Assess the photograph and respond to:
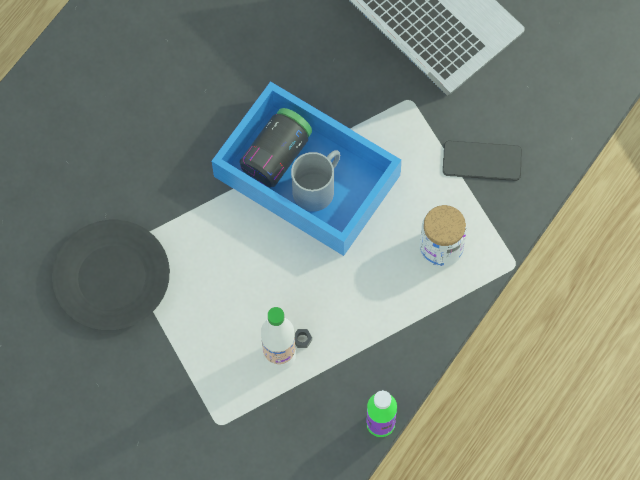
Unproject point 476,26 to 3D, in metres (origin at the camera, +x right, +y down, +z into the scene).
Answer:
(0.311, -0.424, 3.730)

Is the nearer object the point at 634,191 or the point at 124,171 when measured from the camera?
the point at 124,171

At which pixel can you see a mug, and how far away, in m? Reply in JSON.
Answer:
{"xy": [314, 180], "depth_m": 3.617}

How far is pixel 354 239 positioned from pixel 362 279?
8.0cm

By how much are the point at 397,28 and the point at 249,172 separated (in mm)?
433

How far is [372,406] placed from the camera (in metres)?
3.327

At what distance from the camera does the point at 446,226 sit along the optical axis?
3.460 metres

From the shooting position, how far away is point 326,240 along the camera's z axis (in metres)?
3.550

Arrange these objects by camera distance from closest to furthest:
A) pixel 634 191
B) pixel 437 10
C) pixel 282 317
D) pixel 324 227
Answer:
1. pixel 282 317
2. pixel 324 227
3. pixel 437 10
4. pixel 634 191

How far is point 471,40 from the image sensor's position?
3.718 metres

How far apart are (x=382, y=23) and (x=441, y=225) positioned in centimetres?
49.8

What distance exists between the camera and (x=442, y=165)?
3634mm

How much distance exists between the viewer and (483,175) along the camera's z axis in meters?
3.616

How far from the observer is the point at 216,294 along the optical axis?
3.541 m

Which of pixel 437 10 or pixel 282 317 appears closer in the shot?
pixel 282 317

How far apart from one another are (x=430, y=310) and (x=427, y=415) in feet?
2.824

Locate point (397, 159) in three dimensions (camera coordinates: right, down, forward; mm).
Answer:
(147, -153, 3557)

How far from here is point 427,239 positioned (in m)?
3.470
